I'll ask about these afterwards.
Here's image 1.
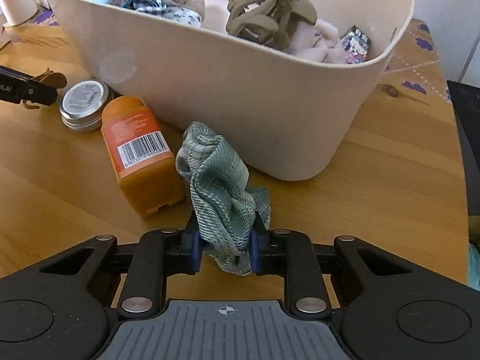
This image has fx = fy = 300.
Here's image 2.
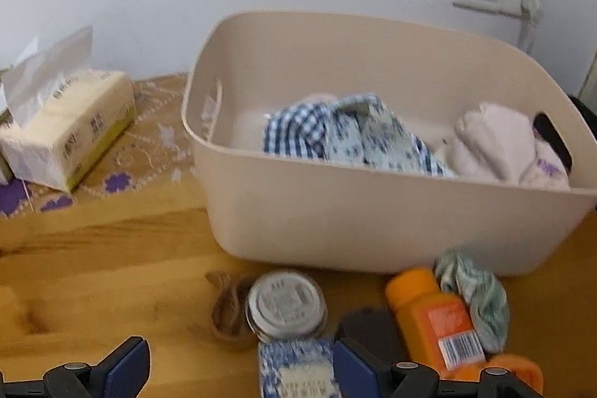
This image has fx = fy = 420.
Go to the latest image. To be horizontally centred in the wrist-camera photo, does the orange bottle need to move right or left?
left
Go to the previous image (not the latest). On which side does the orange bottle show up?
left
